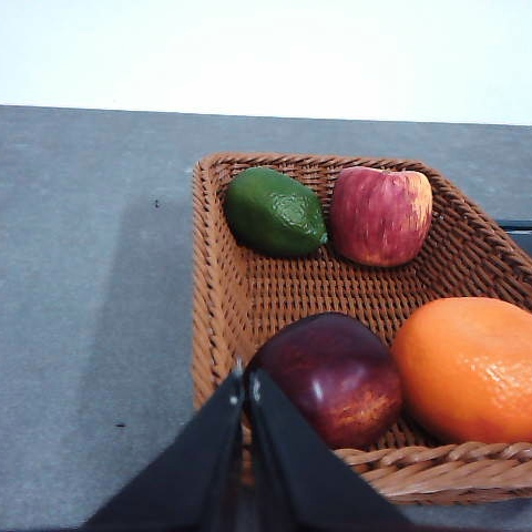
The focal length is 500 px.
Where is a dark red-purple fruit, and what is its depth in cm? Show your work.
Location: (331, 378)
Opposite edges: (288, 325), (388, 426)
Span in the image = √((388 - 288)² + (426 - 325)²) = 142 px
Physical span ≈ 5.9 cm
Depth = focal length × physical span / span in the image = 500 × 5.9 / 142 = 20.8 cm
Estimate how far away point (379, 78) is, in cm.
70.8
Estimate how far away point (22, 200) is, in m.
0.452
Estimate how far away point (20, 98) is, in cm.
67.1
